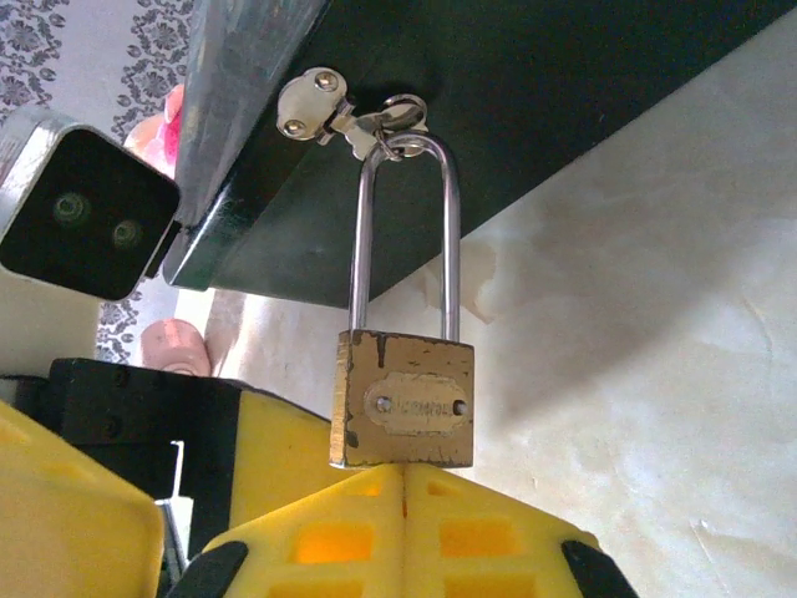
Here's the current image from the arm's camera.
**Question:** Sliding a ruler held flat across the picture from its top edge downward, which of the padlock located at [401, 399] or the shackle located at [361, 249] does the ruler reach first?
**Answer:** The shackle

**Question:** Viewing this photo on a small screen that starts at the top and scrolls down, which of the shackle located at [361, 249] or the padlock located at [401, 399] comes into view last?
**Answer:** The padlock

